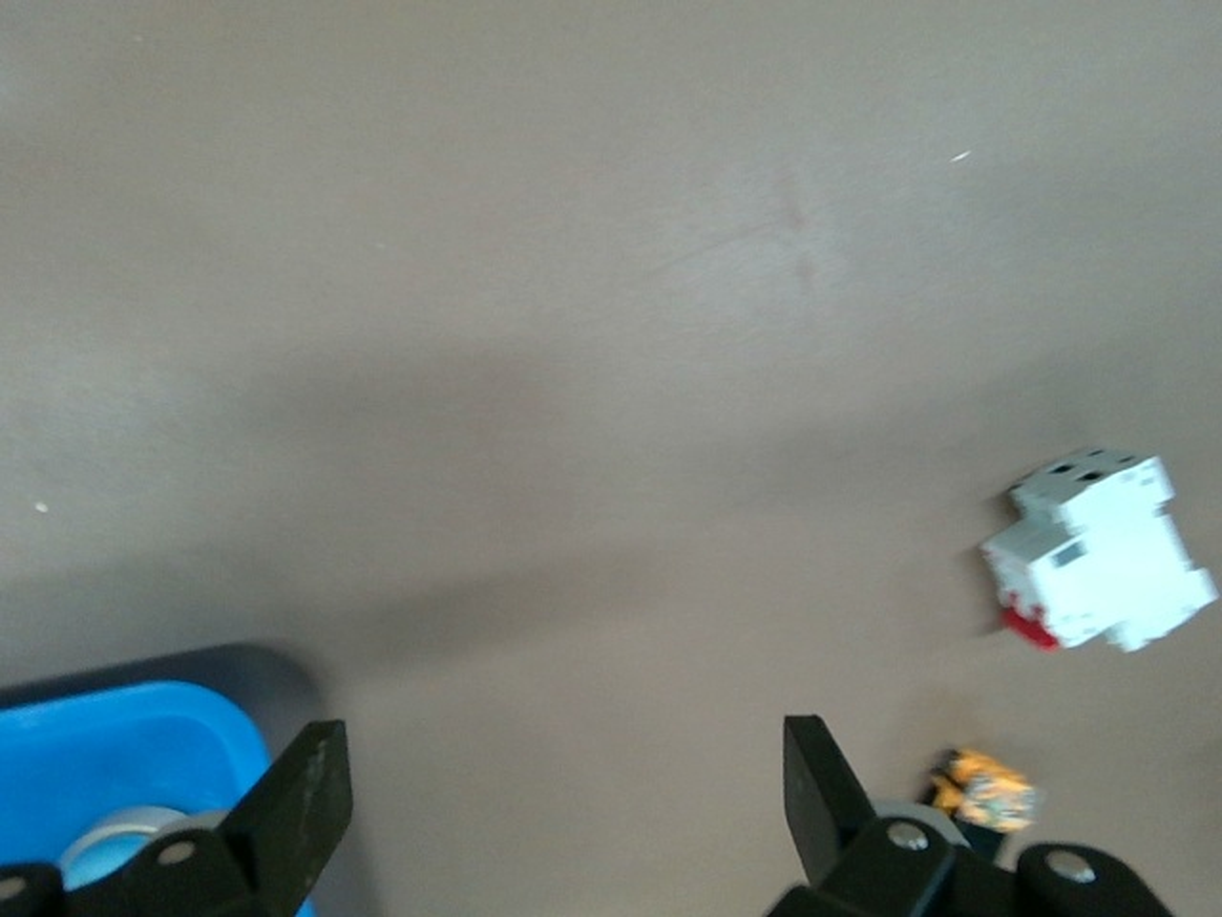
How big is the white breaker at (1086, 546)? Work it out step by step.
Actual span ≈ 8.5 cm
Opposite edges: (1050, 462), (1131, 650)
Span in the image = sqrt((1131 - 1050)^2 + (650 - 462)^2) = 205 px
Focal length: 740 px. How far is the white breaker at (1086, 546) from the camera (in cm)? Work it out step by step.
Depth = focal length * actual span / span in the image = 740 * 8.5 / 205 = 30.7 cm
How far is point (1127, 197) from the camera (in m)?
0.314
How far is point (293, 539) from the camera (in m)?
0.310
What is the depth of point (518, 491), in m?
0.314
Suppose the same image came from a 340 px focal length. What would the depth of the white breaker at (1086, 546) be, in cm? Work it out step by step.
Depth = focal length * actual span / span in the image = 340 * 8.5 / 205 = 14.1 cm
